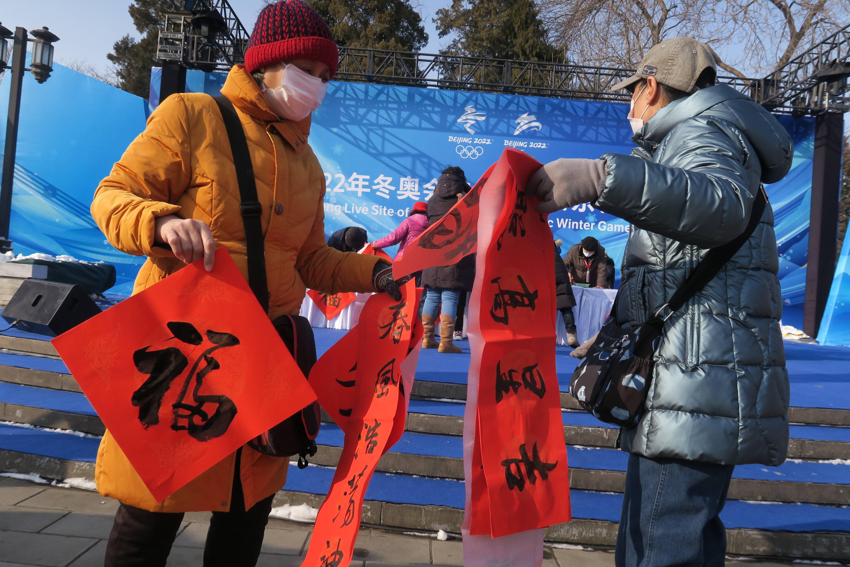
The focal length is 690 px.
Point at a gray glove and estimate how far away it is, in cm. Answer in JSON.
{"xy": [567, 184], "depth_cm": 127.0}
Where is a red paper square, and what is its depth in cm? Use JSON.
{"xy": [169, 353], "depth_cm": 139.2}
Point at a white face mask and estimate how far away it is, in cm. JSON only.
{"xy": [295, 94], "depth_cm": 158.5}
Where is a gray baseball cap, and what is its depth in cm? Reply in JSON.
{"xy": [674, 64], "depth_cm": 149.4}
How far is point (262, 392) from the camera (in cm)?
143.1
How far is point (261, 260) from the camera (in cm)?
149.8
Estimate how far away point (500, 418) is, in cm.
137.7
